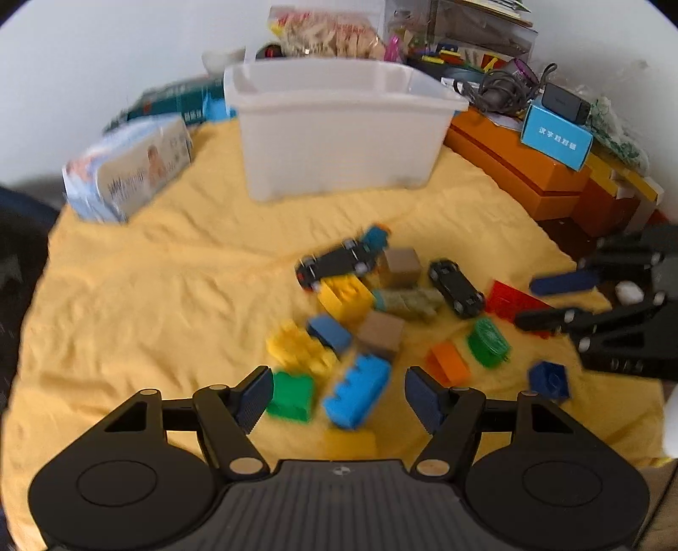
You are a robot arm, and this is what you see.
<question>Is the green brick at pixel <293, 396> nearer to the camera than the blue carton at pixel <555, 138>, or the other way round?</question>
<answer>the green brick</answer>
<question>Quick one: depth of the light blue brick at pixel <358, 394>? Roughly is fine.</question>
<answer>192 mm</answer>
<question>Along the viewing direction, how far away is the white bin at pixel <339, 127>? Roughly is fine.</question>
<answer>295 mm</answer>
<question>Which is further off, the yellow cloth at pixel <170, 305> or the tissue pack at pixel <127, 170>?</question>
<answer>the tissue pack</answer>
